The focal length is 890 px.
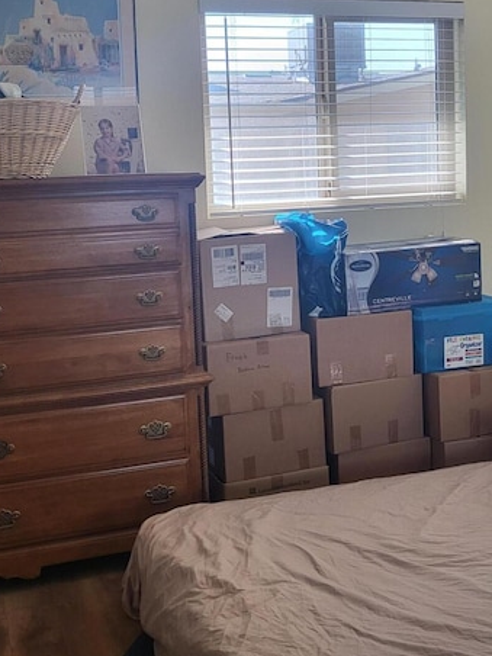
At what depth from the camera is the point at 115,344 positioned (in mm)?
3146

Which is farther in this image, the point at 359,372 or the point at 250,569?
the point at 359,372

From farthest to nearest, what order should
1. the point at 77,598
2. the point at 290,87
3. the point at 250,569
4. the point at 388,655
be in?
the point at 290,87
the point at 77,598
the point at 250,569
the point at 388,655

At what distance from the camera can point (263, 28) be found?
369 centimetres

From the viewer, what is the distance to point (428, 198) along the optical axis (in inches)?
160

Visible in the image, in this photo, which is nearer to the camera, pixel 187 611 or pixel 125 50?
pixel 187 611

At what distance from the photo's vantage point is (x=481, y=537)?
8.82ft

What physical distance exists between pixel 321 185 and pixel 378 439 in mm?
1143

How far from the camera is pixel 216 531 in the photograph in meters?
2.80

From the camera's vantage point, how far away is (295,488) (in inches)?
136

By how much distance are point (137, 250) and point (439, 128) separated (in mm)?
1694

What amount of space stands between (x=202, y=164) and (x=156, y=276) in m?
0.74

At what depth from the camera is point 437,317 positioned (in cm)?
358

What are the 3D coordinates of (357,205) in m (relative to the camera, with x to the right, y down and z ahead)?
(0.50, -0.55, 3.94)

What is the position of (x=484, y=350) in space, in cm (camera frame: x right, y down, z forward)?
(99, 9, 368)

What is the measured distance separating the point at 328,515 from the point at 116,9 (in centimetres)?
210

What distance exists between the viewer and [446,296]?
368 cm

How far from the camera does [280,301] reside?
3.41 meters

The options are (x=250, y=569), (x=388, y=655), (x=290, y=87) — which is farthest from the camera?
(x=290, y=87)

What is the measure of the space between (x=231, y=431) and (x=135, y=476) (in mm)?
390

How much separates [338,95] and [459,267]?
0.93m

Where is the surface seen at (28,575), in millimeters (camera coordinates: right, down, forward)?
(-741, 840, 3137)

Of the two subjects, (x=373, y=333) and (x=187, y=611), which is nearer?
(x=187, y=611)
